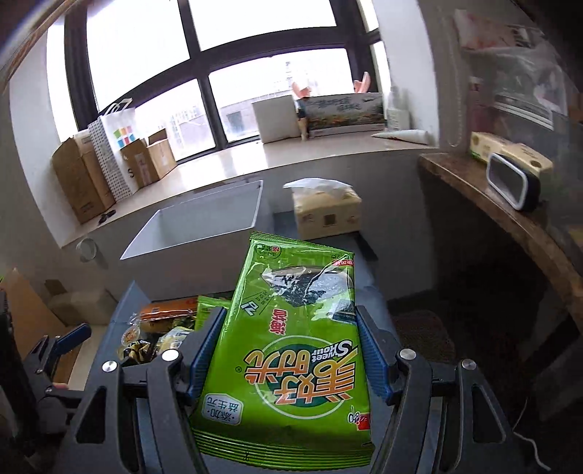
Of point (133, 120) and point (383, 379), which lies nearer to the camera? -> Point (383, 379) is the nearer one.
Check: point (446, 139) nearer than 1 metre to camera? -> yes
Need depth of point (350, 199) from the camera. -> 0.421 metres from the camera.
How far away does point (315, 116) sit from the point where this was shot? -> Somewhere near 0.692 metres.
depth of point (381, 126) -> Looks like 0.715 metres.
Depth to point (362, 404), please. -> Roughly 0.073 metres from the viewpoint.
